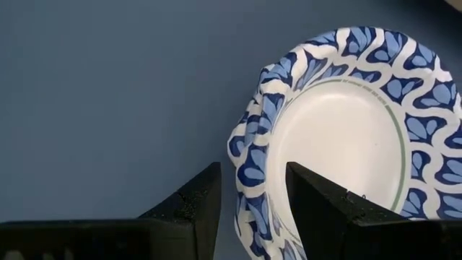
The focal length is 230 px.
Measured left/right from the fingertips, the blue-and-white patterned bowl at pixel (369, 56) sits 7.8 centimeters right.
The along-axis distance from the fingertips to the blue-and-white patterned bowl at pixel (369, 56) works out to 6.1 centimeters.
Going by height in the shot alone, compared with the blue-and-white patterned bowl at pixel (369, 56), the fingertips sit lower.
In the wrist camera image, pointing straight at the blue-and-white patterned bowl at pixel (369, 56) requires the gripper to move up.
